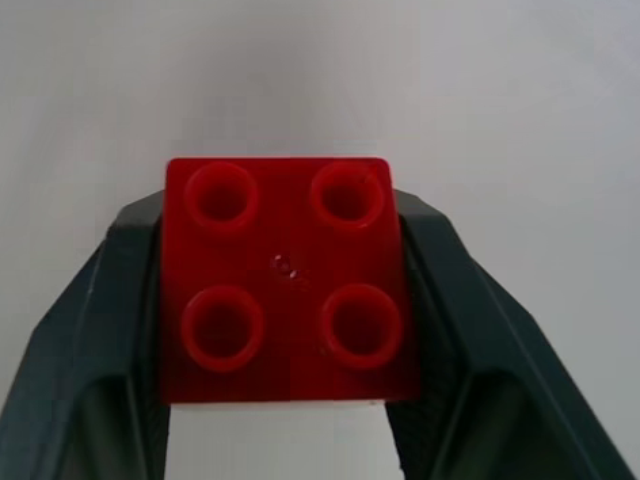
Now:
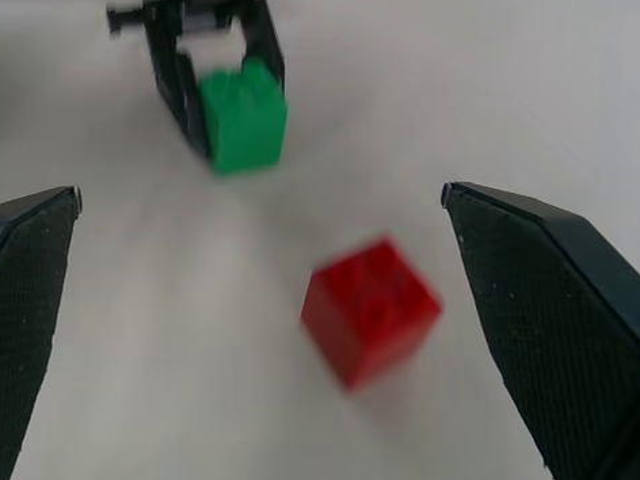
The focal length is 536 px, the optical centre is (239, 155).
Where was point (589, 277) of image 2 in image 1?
on the gripper
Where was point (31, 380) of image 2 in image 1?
on the gripper
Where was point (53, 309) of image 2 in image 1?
on the gripper
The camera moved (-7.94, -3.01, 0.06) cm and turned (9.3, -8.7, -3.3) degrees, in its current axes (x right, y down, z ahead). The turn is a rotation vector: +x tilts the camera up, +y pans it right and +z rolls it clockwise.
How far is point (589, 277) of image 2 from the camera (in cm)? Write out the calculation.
Match in image 1: it moves with the camera, so can't triangulate
Estimated depth ~ 6.5 cm
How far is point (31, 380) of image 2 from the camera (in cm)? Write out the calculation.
Match in image 1: it moves with the camera, so can't triangulate
Estimated depth ~ 7.5 cm
